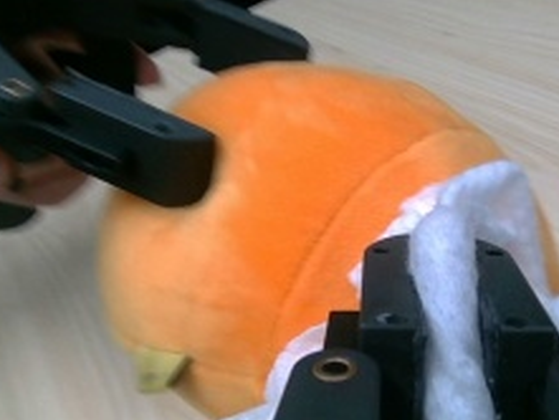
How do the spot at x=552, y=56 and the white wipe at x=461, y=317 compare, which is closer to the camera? the white wipe at x=461, y=317
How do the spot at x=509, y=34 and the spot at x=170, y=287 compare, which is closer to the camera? the spot at x=170, y=287
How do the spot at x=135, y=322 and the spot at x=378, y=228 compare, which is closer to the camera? the spot at x=378, y=228
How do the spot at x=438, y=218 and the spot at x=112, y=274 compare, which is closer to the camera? the spot at x=438, y=218
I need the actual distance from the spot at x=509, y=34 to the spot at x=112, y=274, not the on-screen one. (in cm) 30.8 centimetres
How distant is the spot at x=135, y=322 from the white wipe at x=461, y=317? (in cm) 9.2 centimetres
